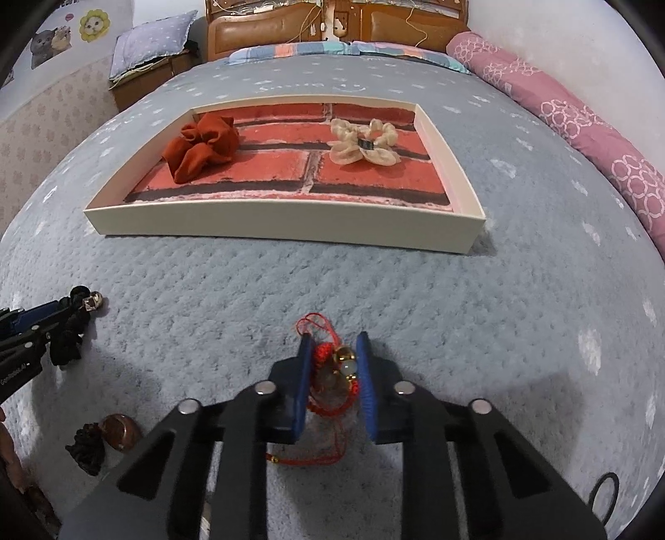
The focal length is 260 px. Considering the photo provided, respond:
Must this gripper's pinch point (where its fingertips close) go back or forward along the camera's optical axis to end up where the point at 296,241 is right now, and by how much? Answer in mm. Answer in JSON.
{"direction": "forward", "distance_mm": 37}

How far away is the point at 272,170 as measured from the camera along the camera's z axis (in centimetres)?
21.6

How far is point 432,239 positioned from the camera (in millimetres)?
153

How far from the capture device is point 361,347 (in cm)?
10.6

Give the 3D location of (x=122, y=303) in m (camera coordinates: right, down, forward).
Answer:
(-0.149, 0.022, 0.135)

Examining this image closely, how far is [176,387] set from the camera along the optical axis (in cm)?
10.8

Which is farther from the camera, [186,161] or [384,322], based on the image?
[186,161]

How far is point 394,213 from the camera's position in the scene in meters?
0.14

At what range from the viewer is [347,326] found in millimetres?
133

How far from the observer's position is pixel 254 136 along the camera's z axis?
0.26 metres

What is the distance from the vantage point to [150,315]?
0.430 feet

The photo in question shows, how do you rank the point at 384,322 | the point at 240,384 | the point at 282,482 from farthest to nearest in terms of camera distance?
the point at 384,322
the point at 240,384
the point at 282,482

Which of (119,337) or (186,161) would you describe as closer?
(119,337)

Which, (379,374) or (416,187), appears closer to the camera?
(379,374)

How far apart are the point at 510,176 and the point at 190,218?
0.32m

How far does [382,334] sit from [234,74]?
97.5 centimetres

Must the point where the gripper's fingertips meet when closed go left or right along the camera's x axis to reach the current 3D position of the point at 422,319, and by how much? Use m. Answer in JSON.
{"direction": "right", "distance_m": 0.048}

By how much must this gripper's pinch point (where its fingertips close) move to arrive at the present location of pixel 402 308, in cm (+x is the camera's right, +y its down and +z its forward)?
(3.7, -1.7, 1.0)

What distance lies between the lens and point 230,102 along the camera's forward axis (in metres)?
0.28

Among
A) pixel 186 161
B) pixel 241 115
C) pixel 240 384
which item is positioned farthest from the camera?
pixel 241 115

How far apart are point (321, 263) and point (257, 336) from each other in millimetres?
58

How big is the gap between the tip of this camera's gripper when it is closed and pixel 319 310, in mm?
20

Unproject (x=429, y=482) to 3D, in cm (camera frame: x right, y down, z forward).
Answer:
(2.1, 4.7, 3.9)

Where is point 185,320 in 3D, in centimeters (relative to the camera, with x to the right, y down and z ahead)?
(-8.7, 2.8, 13.1)

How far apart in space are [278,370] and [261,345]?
41 millimetres

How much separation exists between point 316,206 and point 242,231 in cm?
5.6

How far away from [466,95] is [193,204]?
725mm
